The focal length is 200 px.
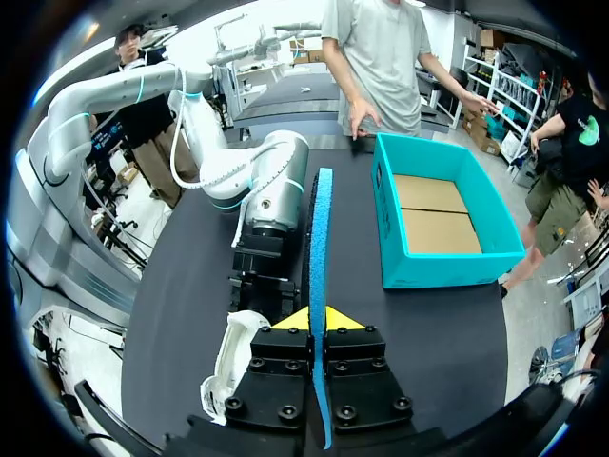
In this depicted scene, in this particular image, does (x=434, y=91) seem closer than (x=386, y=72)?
No

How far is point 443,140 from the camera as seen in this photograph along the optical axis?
7.340ft

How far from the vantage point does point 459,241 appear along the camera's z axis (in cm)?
41.9

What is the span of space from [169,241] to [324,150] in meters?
0.598

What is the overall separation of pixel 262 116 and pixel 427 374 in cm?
127.2

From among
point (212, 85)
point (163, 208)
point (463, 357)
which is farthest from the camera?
point (163, 208)

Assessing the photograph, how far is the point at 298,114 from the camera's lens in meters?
0.945

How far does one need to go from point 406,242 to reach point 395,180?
339 millimetres

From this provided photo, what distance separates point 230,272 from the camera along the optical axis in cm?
41.5

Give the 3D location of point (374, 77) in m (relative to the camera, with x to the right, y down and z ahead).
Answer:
(0.213, -0.610, 0.580)

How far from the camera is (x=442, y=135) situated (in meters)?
2.330

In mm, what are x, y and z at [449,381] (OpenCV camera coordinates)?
(252, 285, 245)

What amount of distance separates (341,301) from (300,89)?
5.043 feet

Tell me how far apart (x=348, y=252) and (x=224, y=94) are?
87.33 inches

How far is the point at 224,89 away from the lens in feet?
4.577

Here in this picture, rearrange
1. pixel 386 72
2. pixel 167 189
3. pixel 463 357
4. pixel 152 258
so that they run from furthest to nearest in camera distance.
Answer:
pixel 167 189 → pixel 386 72 → pixel 152 258 → pixel 463 357

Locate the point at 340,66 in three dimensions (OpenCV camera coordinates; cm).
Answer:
(7.7, -63.4, 55.4)

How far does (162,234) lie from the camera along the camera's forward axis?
497 millimetres

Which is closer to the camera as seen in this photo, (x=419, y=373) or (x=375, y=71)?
(x=419, y=373)

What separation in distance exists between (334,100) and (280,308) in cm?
119.5

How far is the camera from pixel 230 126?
1617mm

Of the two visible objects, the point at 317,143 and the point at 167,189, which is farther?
the point at 167,189

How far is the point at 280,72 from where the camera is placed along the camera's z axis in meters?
2.989
